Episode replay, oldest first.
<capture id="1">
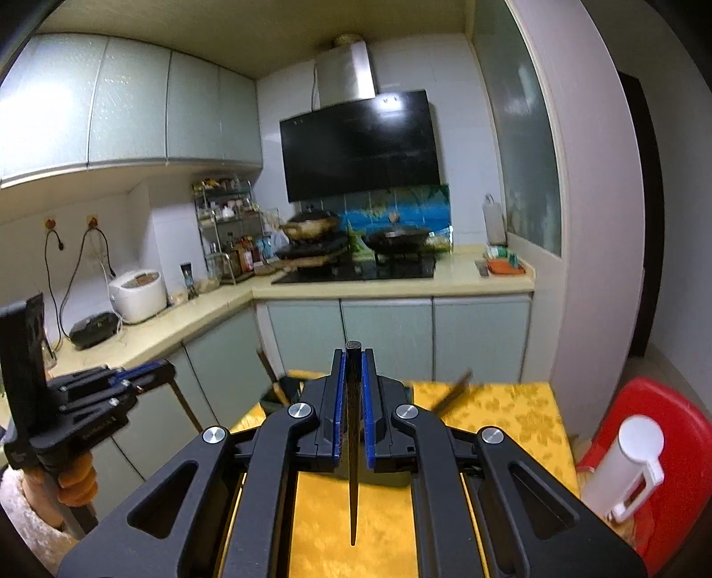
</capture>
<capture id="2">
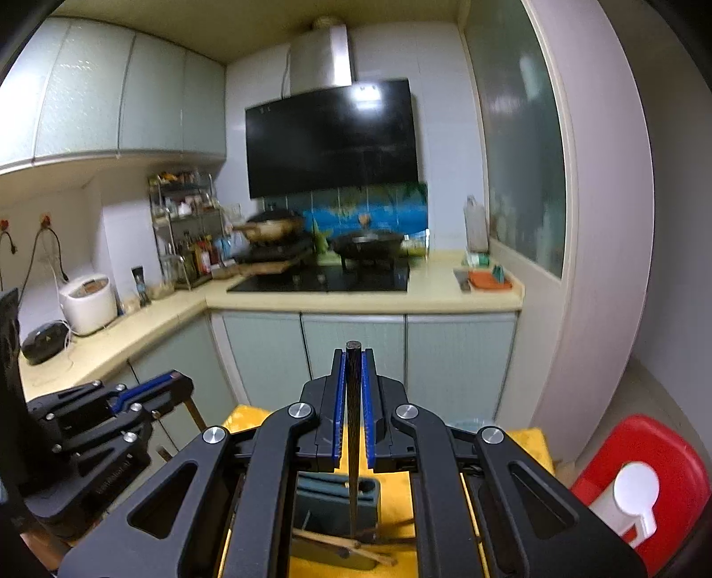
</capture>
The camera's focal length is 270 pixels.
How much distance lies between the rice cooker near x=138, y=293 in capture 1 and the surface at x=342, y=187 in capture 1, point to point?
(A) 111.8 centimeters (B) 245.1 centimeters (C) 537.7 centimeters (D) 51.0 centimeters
(A) 111.8 centimeters
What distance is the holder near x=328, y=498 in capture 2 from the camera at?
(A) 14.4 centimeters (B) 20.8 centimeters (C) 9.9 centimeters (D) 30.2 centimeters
(B) 20.8 centimeters
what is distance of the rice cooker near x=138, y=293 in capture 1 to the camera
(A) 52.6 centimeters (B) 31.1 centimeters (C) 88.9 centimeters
(C) 88.9 centimeters
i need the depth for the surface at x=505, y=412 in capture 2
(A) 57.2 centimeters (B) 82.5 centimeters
(B) 82.5 centimeters
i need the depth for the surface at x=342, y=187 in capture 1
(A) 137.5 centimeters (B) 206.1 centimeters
(A) 137.5 centimeters
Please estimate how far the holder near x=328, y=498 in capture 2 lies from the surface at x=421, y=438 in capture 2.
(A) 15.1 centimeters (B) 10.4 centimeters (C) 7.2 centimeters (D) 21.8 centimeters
(D) 21.8 centimeters
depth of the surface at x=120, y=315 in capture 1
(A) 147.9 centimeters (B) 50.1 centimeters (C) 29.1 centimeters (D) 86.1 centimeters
(D) 86.1 centimeters
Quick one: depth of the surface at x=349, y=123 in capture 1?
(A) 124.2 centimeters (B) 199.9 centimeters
(A) 124.2 centimeters
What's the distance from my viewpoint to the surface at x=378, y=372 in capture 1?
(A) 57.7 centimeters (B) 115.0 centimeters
(B) 115.0 centimeters
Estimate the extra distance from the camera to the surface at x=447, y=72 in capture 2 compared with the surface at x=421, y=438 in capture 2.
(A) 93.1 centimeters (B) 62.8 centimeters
(A) 93.1 centimeters
